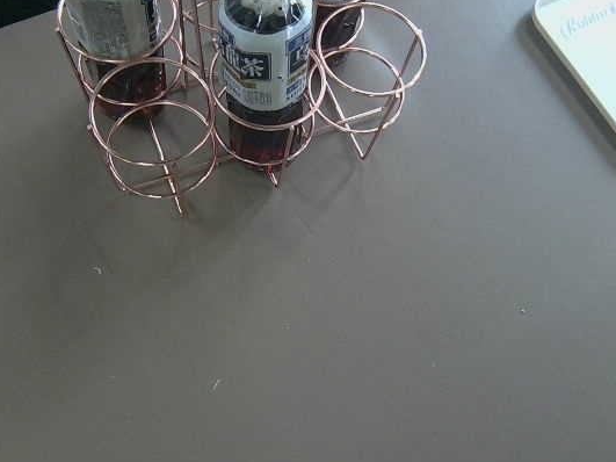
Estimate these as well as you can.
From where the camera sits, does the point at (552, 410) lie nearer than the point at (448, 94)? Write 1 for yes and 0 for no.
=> 1
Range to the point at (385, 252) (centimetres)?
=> 49.1 cm
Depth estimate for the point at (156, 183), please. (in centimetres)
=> 47.5 cm
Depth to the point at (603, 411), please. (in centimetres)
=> 47.9 cm
